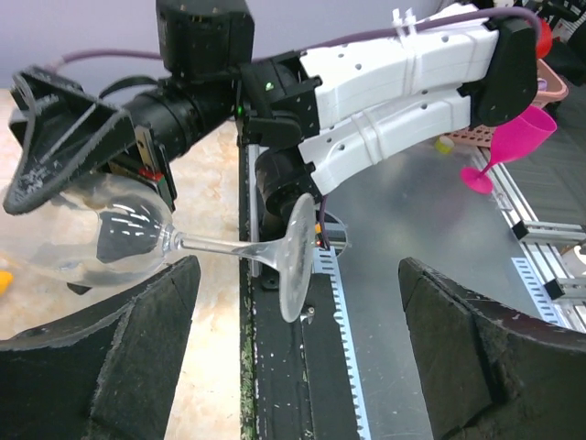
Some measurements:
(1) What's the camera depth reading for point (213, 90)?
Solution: 30.0 cm
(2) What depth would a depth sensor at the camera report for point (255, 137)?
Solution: 32.1 cm
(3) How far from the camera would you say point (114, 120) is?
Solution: 20.6 cm
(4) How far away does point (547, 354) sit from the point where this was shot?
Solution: 6.0 cm
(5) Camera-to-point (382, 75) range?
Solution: 33.2 cm
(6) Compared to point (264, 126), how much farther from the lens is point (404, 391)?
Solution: 13.0 cm
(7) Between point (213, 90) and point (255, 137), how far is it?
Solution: 5.2 cm
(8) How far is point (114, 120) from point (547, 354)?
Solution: 22.4 cm
